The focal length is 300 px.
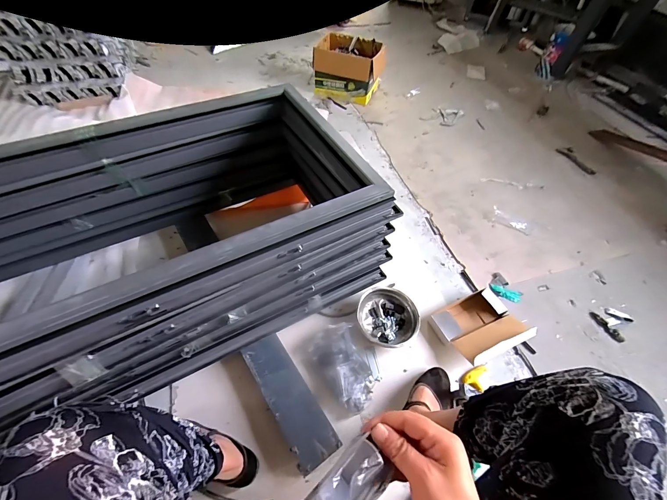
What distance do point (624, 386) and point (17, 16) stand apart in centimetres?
218.4

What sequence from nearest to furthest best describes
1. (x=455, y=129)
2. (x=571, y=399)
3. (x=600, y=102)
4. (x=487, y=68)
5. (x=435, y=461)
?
(x=435, y=461) → (x=571, y=399) → (x=455, y=129) → (x=600, y=102) → (x=487, y=68)

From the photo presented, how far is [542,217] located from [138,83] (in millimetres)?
2001

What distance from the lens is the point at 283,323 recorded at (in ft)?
2.676

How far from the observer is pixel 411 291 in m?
1.044

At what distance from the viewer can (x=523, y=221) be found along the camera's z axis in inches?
47.32

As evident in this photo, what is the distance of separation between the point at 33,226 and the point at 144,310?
634mm

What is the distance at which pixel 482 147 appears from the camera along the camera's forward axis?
1587 mm

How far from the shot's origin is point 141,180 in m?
0.860

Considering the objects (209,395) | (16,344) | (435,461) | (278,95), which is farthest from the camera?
(278,95)

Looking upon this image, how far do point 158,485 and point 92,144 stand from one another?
0.761 m

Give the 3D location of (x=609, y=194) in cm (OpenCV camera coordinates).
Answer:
(125.3, -25.0, 136.3)

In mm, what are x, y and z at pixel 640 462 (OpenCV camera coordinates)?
(335, 232, 328)

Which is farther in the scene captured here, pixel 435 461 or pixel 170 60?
pixel 170 60

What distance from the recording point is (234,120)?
0.915m

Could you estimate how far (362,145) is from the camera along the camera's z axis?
58.74 inches

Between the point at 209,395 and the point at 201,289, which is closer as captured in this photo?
the point at 201,289

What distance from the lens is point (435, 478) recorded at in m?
0.243

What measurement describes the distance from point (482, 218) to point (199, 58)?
1.986 m

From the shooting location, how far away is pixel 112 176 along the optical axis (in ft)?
2.671

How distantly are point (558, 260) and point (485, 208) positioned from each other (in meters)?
0.329

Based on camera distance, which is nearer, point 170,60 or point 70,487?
point 70,487

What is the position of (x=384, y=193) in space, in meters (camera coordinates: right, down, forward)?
(0.110, -0.123, 0.648)
